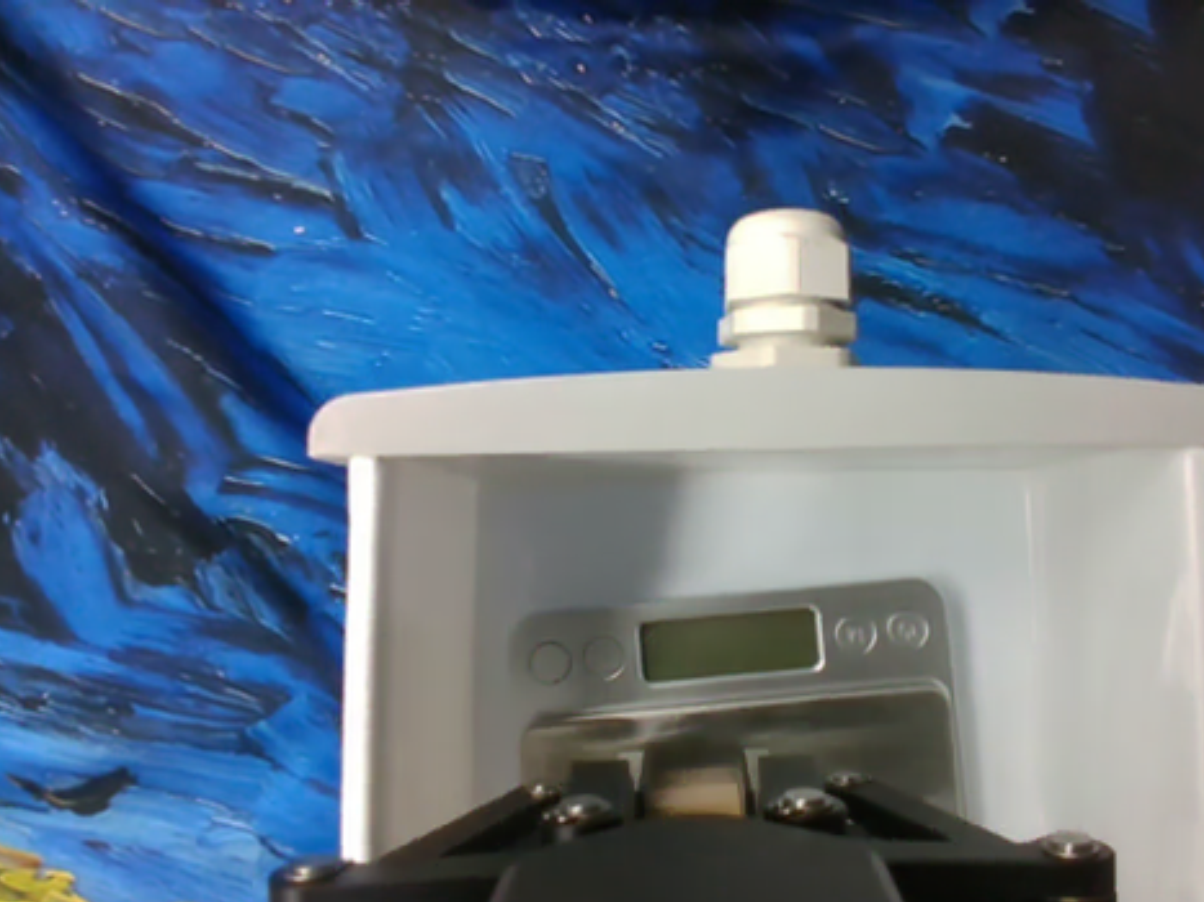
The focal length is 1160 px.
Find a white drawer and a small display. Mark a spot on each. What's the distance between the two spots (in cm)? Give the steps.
White drawer: pixel (769, 411), depth ≈ 20.8 cm
Small display: pixel (733, 642), depth ≈ 27.8 cm
Offset in the image plane ≈ 5.3 cm
Depth offset = 27.8 - 20.8 = 7.0 cm
Total distance = √(offset in the image plane² + depth offset²) = √(5.3² + 7.0²) = 8.8 cm
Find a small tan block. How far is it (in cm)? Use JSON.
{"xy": [694, 784], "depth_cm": 26.7}
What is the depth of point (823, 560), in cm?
28.5
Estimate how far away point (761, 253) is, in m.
0.235
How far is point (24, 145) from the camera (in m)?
0.375
